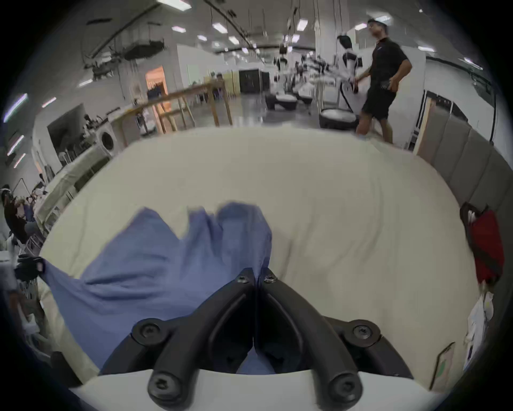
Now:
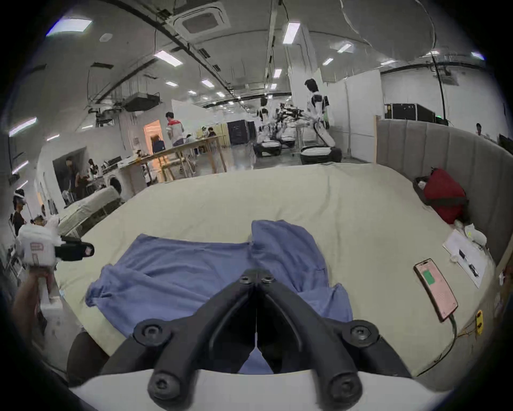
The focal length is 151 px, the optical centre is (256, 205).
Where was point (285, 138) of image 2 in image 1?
[302, 94]
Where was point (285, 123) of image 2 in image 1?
[305, 77]
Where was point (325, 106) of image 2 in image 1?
[358, 68]
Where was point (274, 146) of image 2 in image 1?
[289, 100]
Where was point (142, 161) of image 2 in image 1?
[135, 111]
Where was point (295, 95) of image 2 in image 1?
[320, 51]
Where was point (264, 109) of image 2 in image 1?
[282, 58]
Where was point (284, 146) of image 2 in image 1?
[300, 102]
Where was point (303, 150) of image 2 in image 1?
[324, 111]
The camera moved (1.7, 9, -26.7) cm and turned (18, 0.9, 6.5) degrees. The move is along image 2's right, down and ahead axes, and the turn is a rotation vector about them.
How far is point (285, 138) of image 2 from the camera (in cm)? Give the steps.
Match in image 1: (302, 94)
Lens distortion: too large to triangulate
Estimated depth ≈ 438.5 cm
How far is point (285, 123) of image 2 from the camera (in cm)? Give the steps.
Match in image 1: (305, 77)
Lens distortion: too large to triangulate
Estimated depth ≈ 425.2 cm
